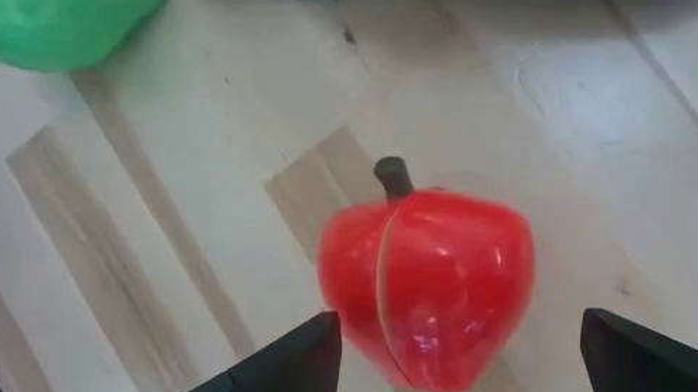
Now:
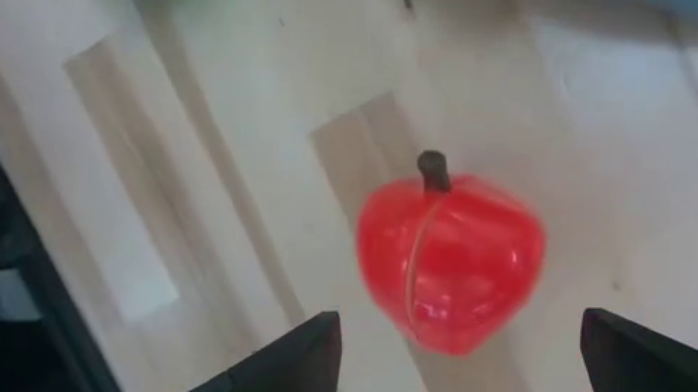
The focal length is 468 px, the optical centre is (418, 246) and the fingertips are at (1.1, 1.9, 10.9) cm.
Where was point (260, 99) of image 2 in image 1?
[211, 158]
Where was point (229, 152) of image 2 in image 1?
[182, 220]
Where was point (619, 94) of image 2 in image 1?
[582, 90]
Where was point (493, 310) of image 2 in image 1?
[486, 327]
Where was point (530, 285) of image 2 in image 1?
[524, 293]
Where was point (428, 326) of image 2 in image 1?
[415, 362]
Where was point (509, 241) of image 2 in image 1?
[490, 238]
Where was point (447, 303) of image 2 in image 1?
[433, 328]
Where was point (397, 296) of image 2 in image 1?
[374, 331]
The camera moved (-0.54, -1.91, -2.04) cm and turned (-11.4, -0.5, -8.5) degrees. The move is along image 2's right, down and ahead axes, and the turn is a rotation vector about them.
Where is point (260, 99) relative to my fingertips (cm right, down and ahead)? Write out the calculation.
Match in image 1: (211, 158)
Lens distortion: small
With the camera's turn undone = (211, 158) rotated by (11.4, 0.5, 8.5) degrees = (226, 25)
Parallax in y = 25 − 99 = -74 px
Pixels from centre = 25 − 246 = -221 px
Depth = (focal length × move down − pixels from centre × move ahead) / parallax = (468 × (-1.91) − (-221) × (-2.04)) / (-74) = (-893.88 − 450.84) / (-74) = -1344.72 / (-74) = 18.2 cm
Right of the camera = (x − centre x) × depth / focal length = (260 − 418) × 18.2 / 468 = -6.1 cm
Down from the camera = (y − centre y) × depth / focal length = (99 − 246) × 18.2 / 468 = -5.7 cm
From the fingertips = (right, down, depth) − fingertips = (-6.1, -5.7, 18.2) − (1.1, 1.9, 10.9) = (-7.2, -7.6, 7.3) cm
Between the fingers? no
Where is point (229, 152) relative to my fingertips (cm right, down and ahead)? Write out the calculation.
Match in image 1: (182, 220)
Lens distortion: small
With the camera's turn undone = (182, 220) rotated by (11.4, 0.5, 8.5) degrees = (192, 89)
Parallax in y = 89 − 152 = -63 px
Pixels from centre = 89 − 246 = -157 px
Depth = (focal length × move down − pixels from centre × move ahead) / parallax = (468 × (-1.91) − (-157) × (-2.04)) / (-63) = (-893.88 − 320.28) / (-63) = -1214.16 / (-63) = 19.3 cm
Right of the camera = (x − centre x) × depth / focal length = (229 − 418) × 19.3 / 468 = -7.8 cm
Down from the camera = (y − centre y) × depth / focal length = (152 − 246) × 19.3 / 468 = -3.9 cm
From the fingertips = (right, down, depth) − fingertips = (-7.8, -3.9, 19.3) − (1.1, 1.9, 10.9) = (-8.9, -5.8, 8.4) cm
Between the fingers? no
